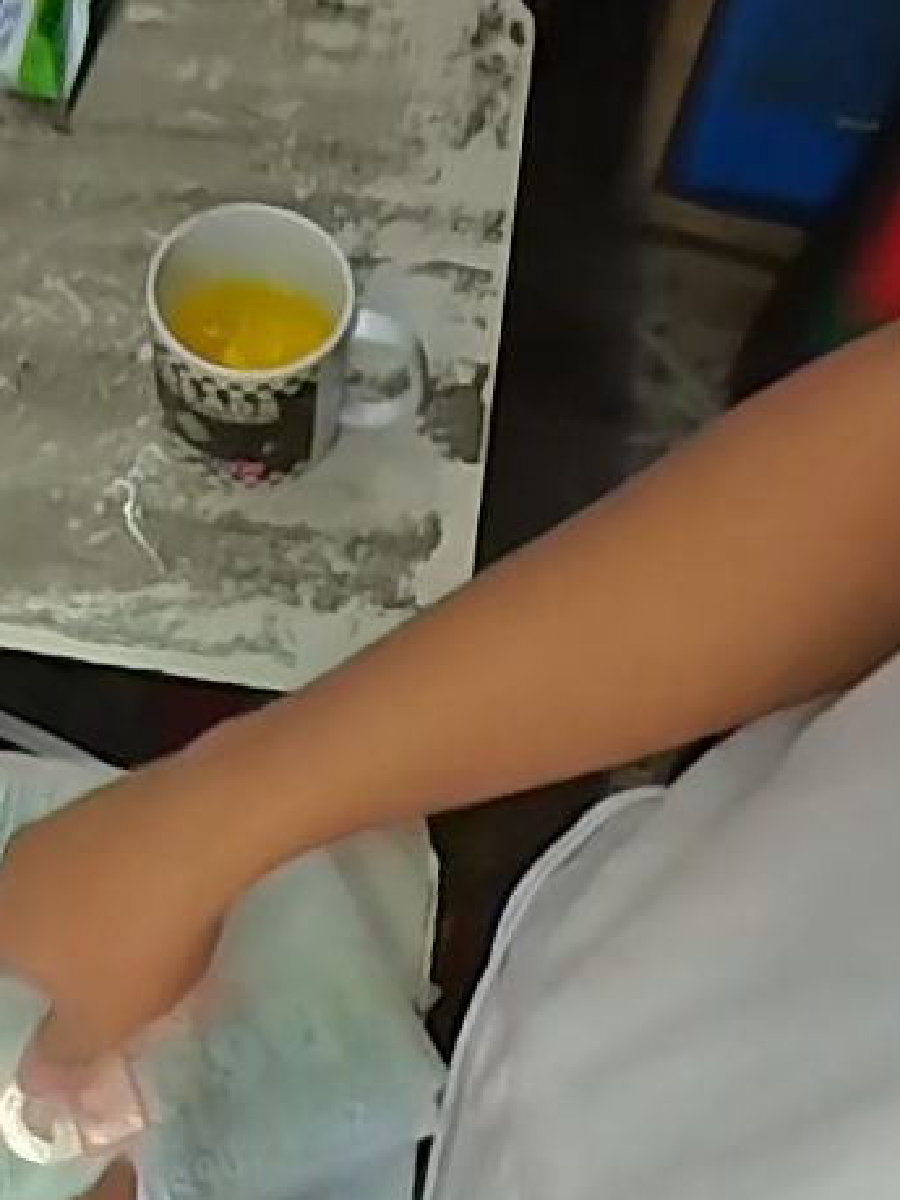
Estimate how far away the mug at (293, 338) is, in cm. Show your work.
Opposite edges: (149, 341), (421, 343)
Real size ≈ 11.7 cm
Size in pixels = sqrt((421 - 149)^2 + (343 - 341)^2) = 272 px
Focal length ≈ 1480 px
Depth = focal length * real size / size in pixels = 1480 * 11.7 / 272 = 63.7 cm
